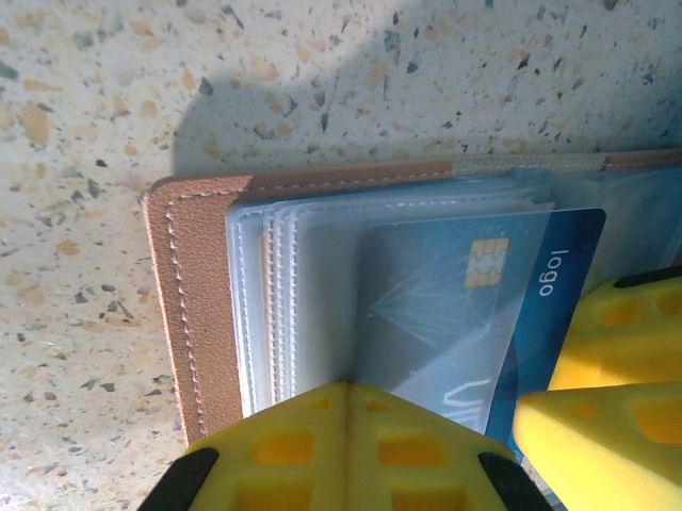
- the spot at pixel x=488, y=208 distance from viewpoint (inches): 3.3
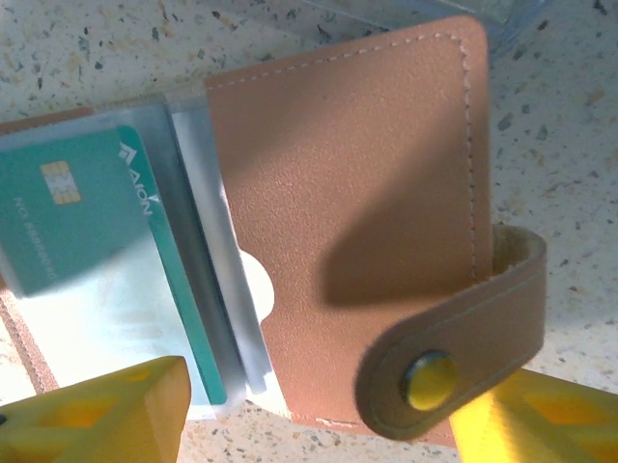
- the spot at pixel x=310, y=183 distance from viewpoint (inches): 3.0
